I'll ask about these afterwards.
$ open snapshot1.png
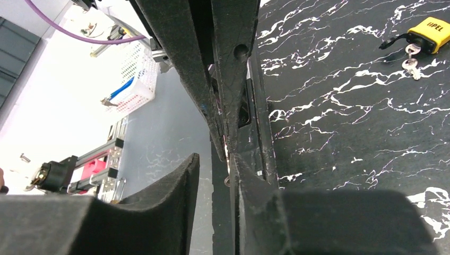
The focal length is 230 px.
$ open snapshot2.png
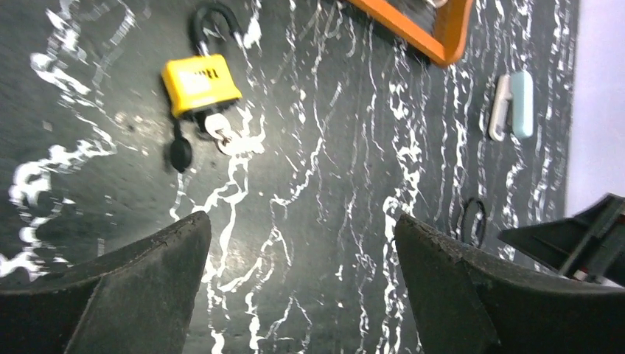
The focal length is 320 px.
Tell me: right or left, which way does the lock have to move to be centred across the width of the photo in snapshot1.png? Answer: left
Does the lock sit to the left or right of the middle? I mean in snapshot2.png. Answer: left
